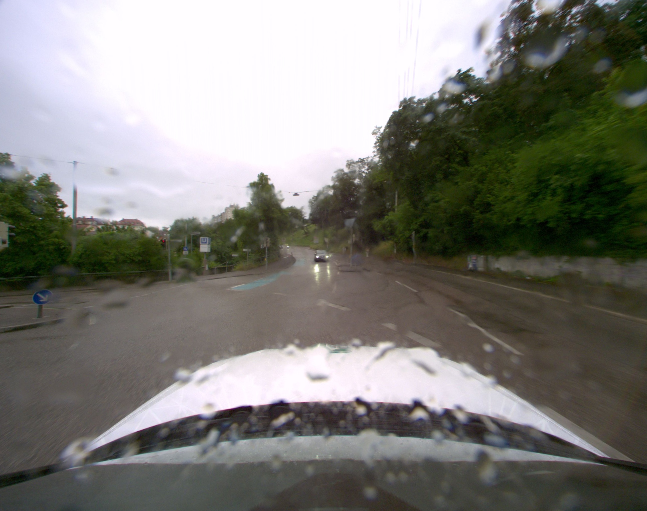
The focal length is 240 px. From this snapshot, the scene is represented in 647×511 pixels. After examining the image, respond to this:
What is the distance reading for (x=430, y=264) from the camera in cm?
2283

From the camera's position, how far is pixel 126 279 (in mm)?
18307

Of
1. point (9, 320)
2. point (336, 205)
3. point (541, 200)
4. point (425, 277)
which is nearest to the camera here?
point (9, 320)

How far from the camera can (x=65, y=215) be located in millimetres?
18594

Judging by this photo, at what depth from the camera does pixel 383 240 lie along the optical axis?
147 ft

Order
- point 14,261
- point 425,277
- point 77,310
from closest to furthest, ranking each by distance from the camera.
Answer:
1. point 77,310
2. point 425,277
3. point 14,261

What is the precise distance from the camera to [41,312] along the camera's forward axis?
782cm

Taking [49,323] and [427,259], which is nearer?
[49,323]

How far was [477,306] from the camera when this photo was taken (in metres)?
6.74

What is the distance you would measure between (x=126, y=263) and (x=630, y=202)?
27.5 metres

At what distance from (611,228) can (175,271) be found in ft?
85.4

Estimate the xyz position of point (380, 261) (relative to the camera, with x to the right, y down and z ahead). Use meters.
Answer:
(6.29, 0.91, 29.24)

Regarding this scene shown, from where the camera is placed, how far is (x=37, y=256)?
18.2m

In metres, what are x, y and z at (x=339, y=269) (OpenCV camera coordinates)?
(0.97, 1.26, 19.95)

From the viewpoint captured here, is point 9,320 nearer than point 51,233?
Yes

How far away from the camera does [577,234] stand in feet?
30.8

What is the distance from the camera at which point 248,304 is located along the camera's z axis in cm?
774

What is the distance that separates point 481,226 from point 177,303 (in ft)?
54.7

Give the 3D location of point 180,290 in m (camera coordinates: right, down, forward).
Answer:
(-7.73, 1.86, 12.68)

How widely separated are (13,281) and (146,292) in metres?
14.1

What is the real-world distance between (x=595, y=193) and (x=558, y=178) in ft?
4.30

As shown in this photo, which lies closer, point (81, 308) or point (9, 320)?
point (9, 320)

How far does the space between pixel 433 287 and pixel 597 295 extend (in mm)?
4715
